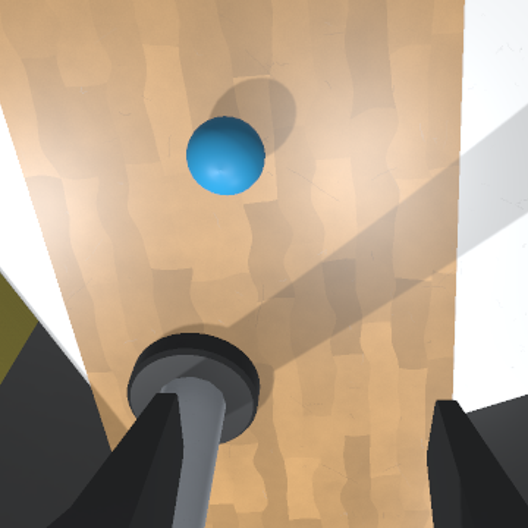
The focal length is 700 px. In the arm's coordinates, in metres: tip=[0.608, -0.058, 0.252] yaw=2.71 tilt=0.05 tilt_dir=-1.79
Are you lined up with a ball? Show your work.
Ball: pixel (225, 156)
Going straight down, the gripper lands at: (321, 36)
Gap right in the image ≈ -0.049 m
Gap up in the image ≈ -0.052 m
Image right, in the arm's axes = (cos(yaw), sin(yaw)) = (cos(2.71), sin(2.71)) = (-0.908, 0.418)
Image up, in the arm's axes = (-sin(yaw), cos(yaw)) = (-0.418, -0.908)
Move = gap right × image right + gap up × image up = -0.049 × (-0.908, 0.418) + (-0.052) × (-0.418, -0.908) = (0.066, 0.027) m
Target = tip + move = (0.608, -0.058) + (0.066, 0.027) = (0.674, -0.031) m
Distance to move = √(0.066² + 0.027²) = 0.071 m
Lined up (within 0.02 m)? 0.071 ≥ 0.02, so no
